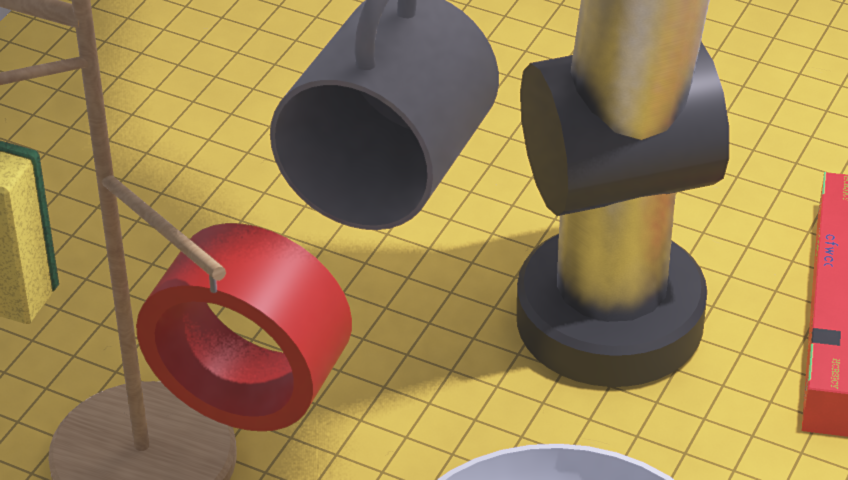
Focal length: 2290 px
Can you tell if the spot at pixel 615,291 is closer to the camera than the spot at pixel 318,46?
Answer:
yes
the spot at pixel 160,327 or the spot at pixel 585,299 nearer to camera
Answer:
the spot at pixel 160,327
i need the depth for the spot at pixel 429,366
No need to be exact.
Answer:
5 feet
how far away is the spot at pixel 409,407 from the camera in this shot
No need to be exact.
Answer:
4 feet
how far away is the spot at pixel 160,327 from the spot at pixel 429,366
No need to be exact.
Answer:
1 foot
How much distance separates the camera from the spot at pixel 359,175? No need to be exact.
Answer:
4 feet
